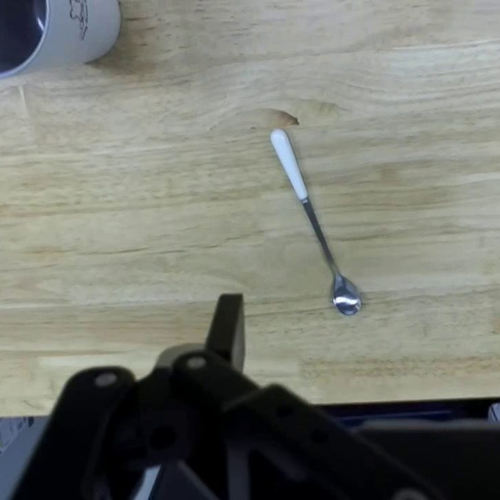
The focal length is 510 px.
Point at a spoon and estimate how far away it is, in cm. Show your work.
Pixel: (346, 296)
Endpoints: (281, 129), (352, 315)
Apparent size = sqrt((352 - 281)^2 + (315 - 129)^2) = 199 px
Real size ≈ 17.4 cm
Depth = focal length * real size / apparent size = 510 * 17.4 / 199 = 44.6 cm
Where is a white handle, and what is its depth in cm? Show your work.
Pixel: (281, 144)
Endpoints: (276, 130), (303, 201)
Apparent size = sqrt((303 - 276)^2 + (201 - 130)^2) = 76 px
Real size ≈ 6.2 cm
Depth = focal length * real size / apparent size = 510 * 6.2 / 76 = 41.6 cm
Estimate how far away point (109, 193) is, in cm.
44.2
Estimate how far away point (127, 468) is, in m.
0.111
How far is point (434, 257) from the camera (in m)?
0.447
